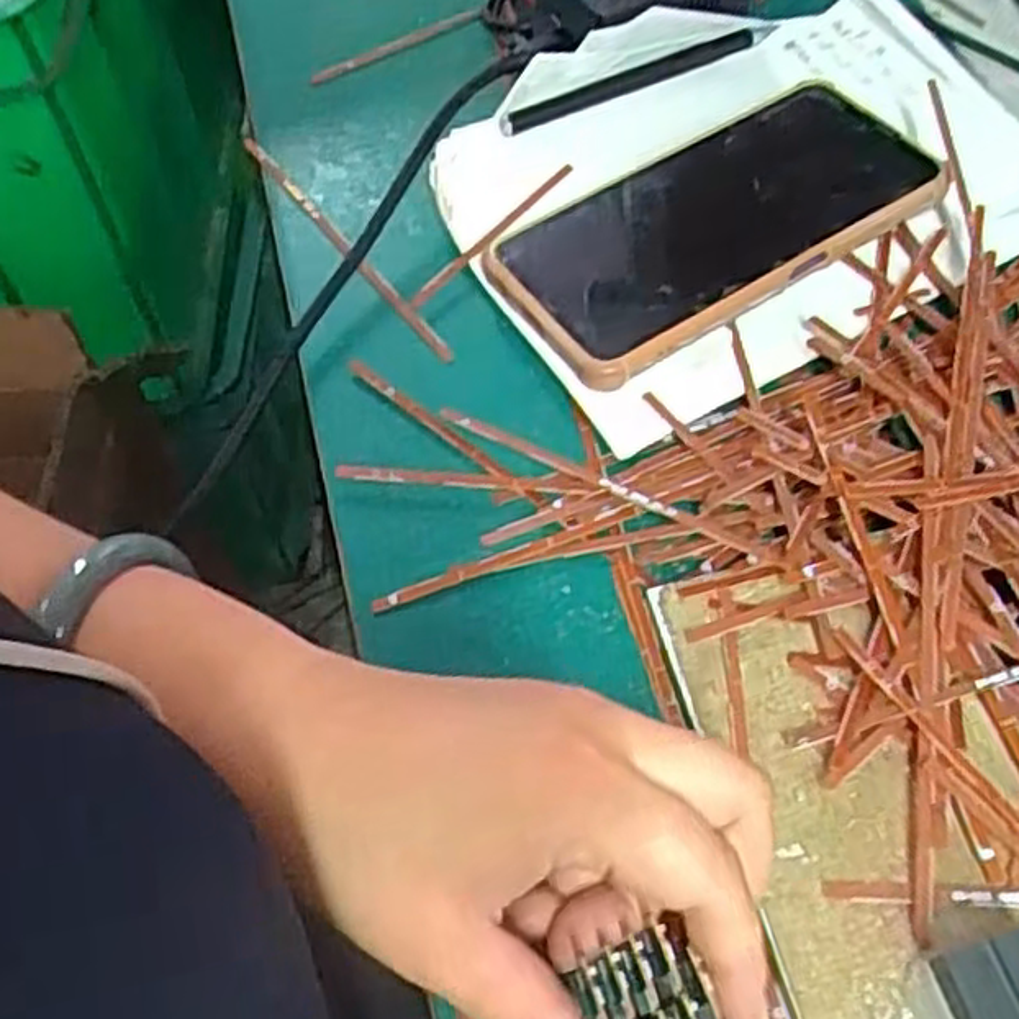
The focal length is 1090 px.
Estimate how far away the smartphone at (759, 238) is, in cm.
39.3
